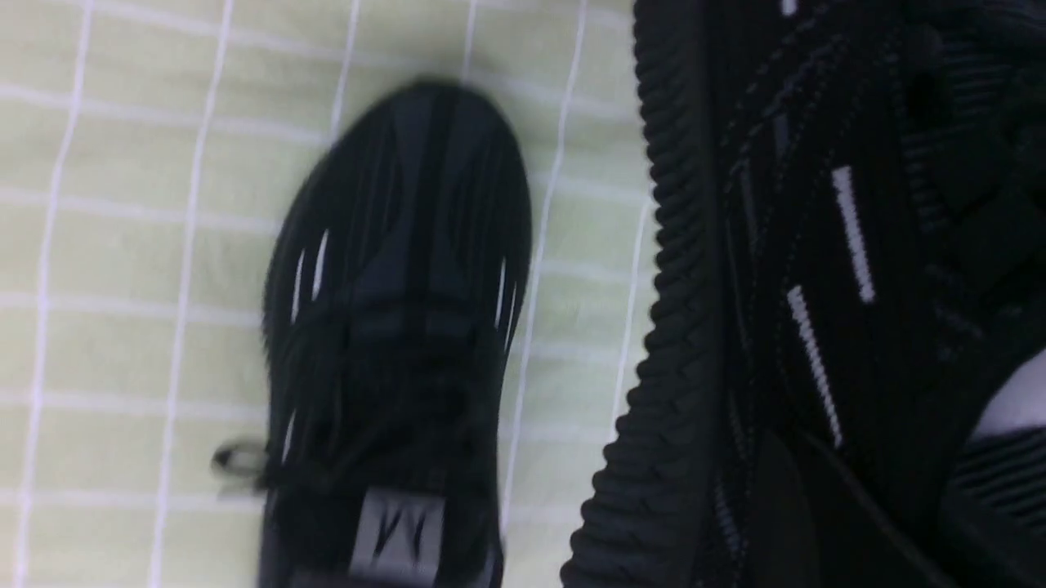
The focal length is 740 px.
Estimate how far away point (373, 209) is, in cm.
26.9
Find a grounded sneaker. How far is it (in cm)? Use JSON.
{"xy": [400, 327], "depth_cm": 25.6}
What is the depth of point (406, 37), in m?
0.316
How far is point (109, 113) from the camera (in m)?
0.287
